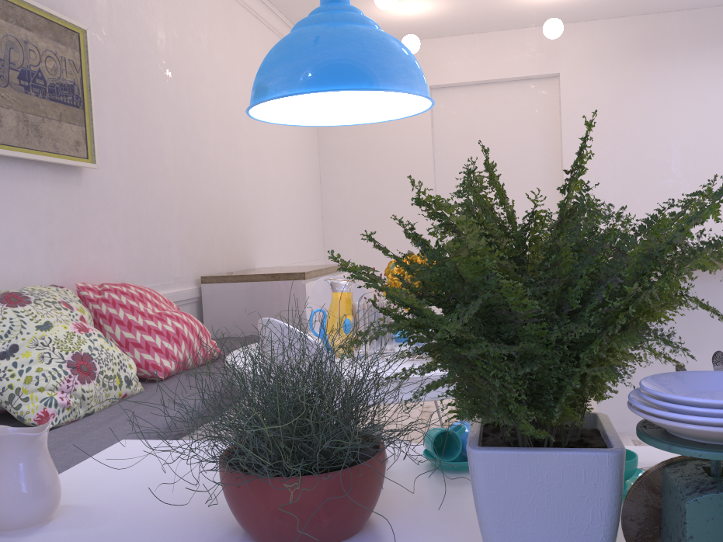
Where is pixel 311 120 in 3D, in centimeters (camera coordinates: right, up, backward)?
(-17, 51, -233)

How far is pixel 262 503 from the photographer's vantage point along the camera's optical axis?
88 cm

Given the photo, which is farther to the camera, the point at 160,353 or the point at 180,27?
the point at 180,27

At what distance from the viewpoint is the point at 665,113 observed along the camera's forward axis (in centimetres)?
632

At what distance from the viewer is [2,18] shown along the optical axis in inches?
100

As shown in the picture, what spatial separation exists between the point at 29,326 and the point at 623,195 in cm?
555

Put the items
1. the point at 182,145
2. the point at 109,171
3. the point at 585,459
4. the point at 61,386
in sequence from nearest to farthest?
the point at 585,459, the point at 61,386, the point at 109,171, the point at 182,145

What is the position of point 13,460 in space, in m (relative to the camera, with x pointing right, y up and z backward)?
(-0.51, -0.28, -1.00)

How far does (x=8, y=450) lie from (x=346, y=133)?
20.3 feet

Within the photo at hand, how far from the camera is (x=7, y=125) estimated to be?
2.55 metres

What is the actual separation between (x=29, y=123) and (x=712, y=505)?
8.93 ft

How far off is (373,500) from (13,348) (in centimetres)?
167

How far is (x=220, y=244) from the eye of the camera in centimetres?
455

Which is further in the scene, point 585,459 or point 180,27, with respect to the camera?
point 180,27

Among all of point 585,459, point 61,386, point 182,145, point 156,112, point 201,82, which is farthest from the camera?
point 201,82

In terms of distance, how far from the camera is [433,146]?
6.91 metres

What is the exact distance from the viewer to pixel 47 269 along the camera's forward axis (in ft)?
9.31

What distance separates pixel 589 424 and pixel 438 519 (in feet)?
0.89

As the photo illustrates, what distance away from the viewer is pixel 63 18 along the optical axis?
9.51 ft

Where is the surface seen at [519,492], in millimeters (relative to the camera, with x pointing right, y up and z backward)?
(167, -235, -728)

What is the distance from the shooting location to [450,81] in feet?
22.0

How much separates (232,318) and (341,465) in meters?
3.30

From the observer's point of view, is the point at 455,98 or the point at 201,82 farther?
the point at 455,98
